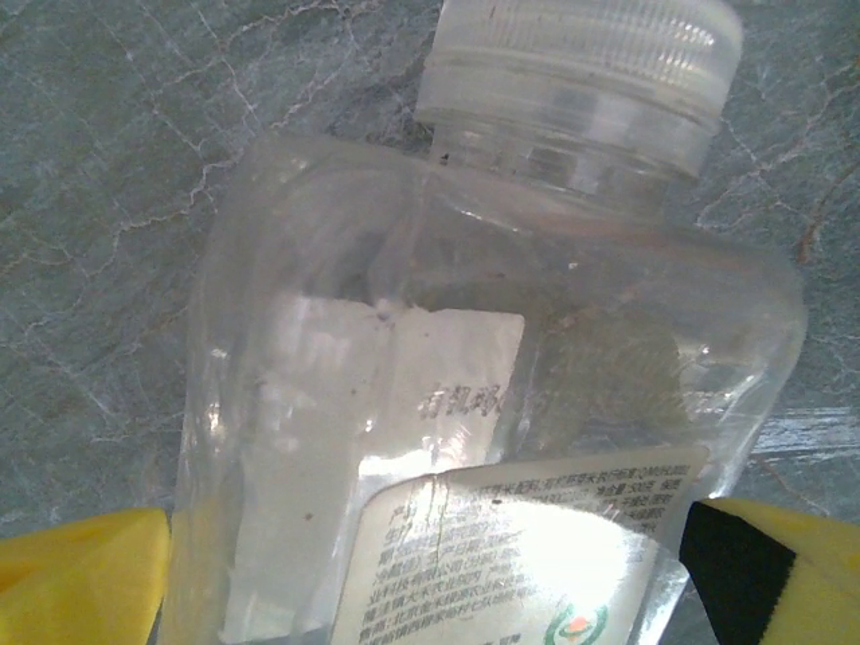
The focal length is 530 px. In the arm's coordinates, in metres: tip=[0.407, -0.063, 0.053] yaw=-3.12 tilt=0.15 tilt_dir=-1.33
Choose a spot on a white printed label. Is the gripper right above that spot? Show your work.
White printed label: pixel (512, 581)
Where the gripper would land: (436, 412)
Offset right in the image ≈ 0.014 m
Offset up in the image ≈ -0.007 m
Image right, in the arm's axes = (cos(yaw), sin(yaw)) = (cos(-3.12), sin(-3.12)) = (-1.000, -0.022)
Image up, in the arm's axes = (-sin(yaw), cos(yaw)) = (0.022, -1.000)
Move = offset right × image right + offset up × image up = 0.014 × (-1.000, -0.022) + (-0.007) × (0.022, -1.000) = (-0.014, 0.007) m
Target = tip + move = (0.407, -0.063) + (-0.014, 0.007) = (0.393, -0.056) m
Distance to move = √((-0.014)² + 0.007²) = 0.016 m
Lined up (within 0.02 m)? 0.016 < 0.02, so yes
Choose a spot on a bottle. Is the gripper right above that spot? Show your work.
Bottle: pixel (491, 268)
Where the gripper would land: (436, 412)
Offset right in the image ≈ 0.012 m
Offset up in the image ≈ 0.042 m
Image right, in the arm's axes = (cos(yaw), sin(yaw)) = (cos(-3.12), sin(-3.12)) = (-1.000, -0.022)
Image up, in the arm's axes = (-sin(yaw), cos(yaw)) = (0.022, -1.000)
Move = offset right × image right + offset up × image up = 0.012 × (-1.000, -0.022) + 0.042 × (0.022, -1.000) = (-0.011, -0.042) m
Target = tip + move = (0.407, -0.063) + (-0.011, -0.042) = (0.396, -0.105) m
Distance to move = √((-0.011)² + (-0.042)²) = 0.043 m
Lined up (within 0.02 m)? 0.043 ≥ 0.02, so no
